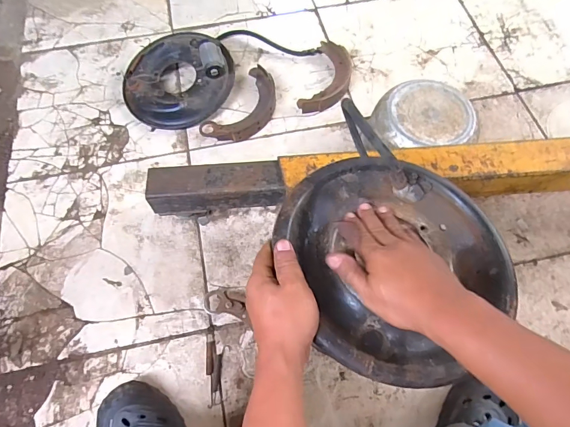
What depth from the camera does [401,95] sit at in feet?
2.53

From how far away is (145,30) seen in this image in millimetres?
1013

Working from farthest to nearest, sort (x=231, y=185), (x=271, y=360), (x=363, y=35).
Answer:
(x=363, y=35) → (x=231, y=185) → (x=271, y=360)

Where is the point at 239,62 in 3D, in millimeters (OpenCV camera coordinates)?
(-116, -382, 968)

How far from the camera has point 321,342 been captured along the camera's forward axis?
37.0 cm

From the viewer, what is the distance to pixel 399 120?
2.439ft

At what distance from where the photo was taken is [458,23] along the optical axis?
102.5cm

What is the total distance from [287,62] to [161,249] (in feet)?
1.86

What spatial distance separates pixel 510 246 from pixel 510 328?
0.55m

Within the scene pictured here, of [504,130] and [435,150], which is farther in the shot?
[504,130]

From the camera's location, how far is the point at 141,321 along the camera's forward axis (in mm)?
703

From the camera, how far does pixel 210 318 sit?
70.4 cm

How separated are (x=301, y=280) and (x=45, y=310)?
1.922 feet

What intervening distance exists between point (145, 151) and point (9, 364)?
0.49 metres

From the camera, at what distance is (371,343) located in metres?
0.40

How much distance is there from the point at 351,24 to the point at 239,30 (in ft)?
0.98

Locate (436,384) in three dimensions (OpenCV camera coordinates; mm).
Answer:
(141, 160, 363)

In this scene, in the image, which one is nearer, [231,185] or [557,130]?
[231,185]

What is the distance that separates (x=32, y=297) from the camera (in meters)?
0.71

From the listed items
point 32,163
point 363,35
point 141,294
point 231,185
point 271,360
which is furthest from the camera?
point 363,35

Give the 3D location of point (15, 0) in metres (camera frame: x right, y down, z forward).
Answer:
(-0.743, -0.586, 1.034)

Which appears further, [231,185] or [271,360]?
[231,185]

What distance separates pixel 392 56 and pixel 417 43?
0.08m
